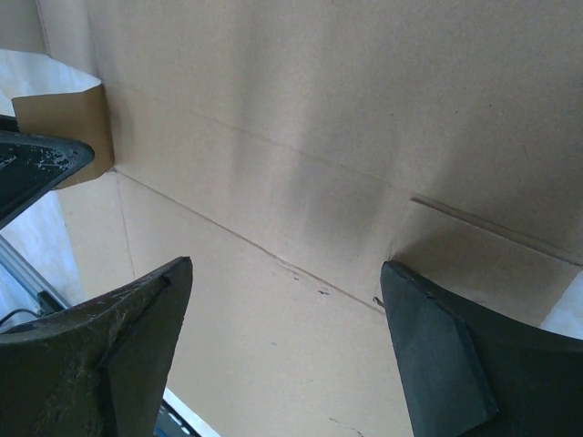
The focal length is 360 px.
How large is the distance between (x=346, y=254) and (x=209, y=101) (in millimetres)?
100

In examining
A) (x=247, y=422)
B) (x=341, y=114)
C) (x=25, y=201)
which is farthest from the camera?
(x=247, y=422)

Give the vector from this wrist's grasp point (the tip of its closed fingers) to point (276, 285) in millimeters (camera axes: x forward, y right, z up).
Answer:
(51, -5, -16)

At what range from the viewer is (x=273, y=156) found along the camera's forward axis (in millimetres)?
165

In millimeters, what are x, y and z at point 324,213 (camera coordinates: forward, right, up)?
(161, 15, 4)

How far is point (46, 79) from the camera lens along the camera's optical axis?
0.861 ft

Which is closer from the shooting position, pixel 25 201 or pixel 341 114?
pixel 341 114

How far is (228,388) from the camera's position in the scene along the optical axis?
0.286 meters

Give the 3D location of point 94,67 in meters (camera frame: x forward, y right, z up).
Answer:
(0.221, -0.124, 0.096)

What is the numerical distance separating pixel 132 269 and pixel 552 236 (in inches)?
11.51

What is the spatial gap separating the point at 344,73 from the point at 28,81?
0.279 metres

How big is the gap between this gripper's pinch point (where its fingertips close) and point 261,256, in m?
0.050

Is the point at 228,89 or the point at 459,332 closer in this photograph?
the point at 459,332

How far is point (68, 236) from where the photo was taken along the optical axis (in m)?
0.363

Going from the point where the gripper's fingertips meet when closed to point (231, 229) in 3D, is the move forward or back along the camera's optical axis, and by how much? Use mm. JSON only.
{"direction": "forward", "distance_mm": 55}

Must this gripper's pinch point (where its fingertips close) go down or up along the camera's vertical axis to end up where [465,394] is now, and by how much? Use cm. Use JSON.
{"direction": "down", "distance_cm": 1.9}

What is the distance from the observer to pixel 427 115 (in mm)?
120

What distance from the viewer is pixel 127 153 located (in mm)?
237

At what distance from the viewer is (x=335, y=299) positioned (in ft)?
0.583

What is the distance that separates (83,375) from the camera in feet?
0.234

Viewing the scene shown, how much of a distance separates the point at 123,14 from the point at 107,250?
206 millimetres

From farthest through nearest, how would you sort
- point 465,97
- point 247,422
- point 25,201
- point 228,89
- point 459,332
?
1. point 247,422
2. point 25,201
3. point 228,89
4. point 465,97
5. point 459,332

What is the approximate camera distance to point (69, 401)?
0.067 metres

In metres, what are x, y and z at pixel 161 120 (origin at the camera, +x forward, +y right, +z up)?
(0.202, -0.074, 0.057)

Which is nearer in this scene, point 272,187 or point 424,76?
point 424,76

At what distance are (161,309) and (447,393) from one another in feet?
0.283
